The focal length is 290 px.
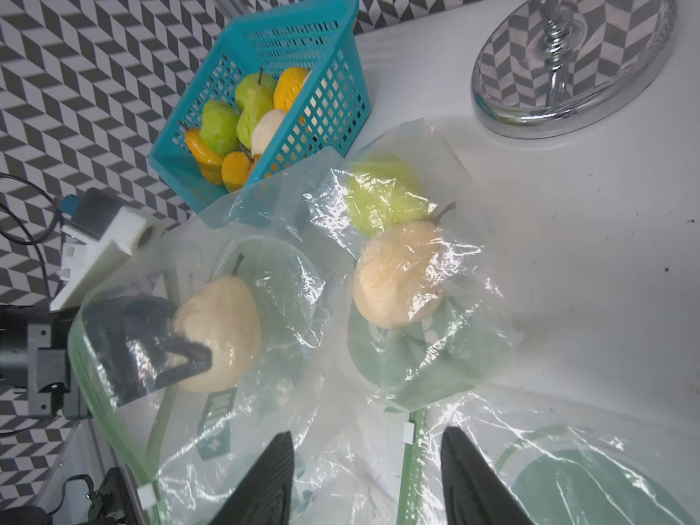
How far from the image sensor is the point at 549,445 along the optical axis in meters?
0.183

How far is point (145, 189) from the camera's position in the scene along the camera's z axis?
0.533 metres

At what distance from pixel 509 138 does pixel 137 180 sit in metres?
0.581

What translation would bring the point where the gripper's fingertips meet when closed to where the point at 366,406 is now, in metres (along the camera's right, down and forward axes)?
(0.011, 0.061, 0.153)

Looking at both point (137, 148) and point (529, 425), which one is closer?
point (529, 425)

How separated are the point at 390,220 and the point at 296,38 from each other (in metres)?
0.317

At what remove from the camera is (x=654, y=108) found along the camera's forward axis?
0.225 metres

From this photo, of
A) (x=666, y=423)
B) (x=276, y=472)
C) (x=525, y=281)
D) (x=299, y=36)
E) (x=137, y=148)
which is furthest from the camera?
(x=137, y=148)

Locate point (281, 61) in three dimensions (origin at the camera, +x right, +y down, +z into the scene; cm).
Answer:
(-10.6, -29.0, 46.1)

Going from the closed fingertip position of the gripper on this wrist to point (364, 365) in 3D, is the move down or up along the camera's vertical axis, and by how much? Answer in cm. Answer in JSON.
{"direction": "down", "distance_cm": 3.1}

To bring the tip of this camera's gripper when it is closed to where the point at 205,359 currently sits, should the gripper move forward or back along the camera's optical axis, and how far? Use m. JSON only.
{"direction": "forward", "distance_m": 0.106}

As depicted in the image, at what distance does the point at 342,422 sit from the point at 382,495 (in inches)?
2.23

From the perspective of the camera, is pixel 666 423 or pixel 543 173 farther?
pixel 543 173

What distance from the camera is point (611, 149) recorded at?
9.02 inches

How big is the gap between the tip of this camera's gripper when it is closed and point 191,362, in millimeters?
150

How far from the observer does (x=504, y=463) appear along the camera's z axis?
190 millimetres

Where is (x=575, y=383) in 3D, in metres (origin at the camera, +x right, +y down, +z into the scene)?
(0.143, 0.072, 0.188)

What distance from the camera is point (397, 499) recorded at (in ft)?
0.695

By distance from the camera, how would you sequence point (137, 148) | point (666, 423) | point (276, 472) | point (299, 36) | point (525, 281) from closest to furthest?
point (276, 472) < point (666, 423) < point (525, 281) < point (299, 36) < point (137, 148)

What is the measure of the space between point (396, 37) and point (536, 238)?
13.28 inches

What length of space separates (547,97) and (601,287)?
0.151 metres

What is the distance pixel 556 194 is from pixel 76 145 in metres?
0.634

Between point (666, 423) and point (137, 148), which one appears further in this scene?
point (137, 148)

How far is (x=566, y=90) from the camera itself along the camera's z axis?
243 millimetres

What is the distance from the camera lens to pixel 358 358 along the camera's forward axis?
0.848 ft

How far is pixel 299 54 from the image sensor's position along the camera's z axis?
0.419 m

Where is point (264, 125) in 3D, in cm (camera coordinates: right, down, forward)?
(-10.5, -15.6, 36.0)
